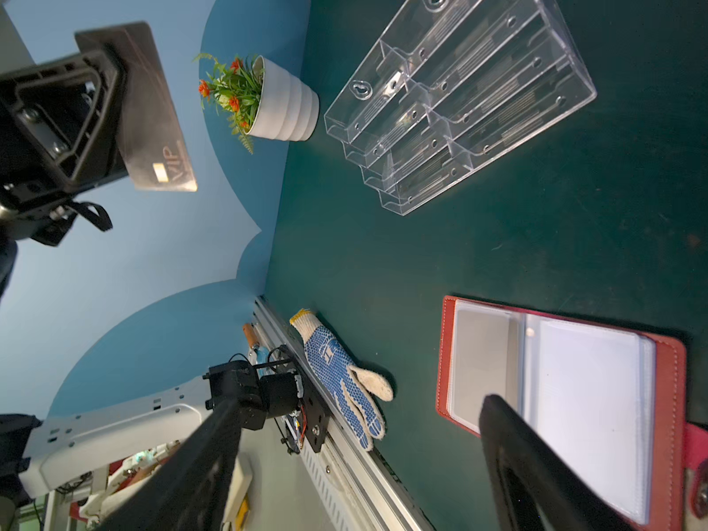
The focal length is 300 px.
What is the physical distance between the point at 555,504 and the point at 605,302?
7.04 inches

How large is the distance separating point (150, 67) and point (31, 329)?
0.672m

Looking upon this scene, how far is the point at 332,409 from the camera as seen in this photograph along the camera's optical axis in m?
0.447

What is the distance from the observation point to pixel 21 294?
1.758 feet

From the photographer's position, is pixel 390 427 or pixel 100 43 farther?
pixel 390 427

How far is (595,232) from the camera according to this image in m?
0.203

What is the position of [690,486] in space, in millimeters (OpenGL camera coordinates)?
(176, -108, -166)

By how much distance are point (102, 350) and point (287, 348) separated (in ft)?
1.346

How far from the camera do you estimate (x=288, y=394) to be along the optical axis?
0.499 metres

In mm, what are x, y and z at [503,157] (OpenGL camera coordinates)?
(129, 87, -258)

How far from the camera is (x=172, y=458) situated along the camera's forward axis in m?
0.072

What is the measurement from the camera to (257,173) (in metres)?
0.672

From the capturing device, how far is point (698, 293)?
16.5 cm

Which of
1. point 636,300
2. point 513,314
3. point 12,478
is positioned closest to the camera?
point 636,300

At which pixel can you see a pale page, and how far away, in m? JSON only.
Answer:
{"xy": [584, 395], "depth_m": 0.198}

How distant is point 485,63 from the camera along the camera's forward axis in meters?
0.243

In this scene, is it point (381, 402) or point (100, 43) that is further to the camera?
point (381, 402)

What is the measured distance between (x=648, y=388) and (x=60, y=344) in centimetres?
86.7
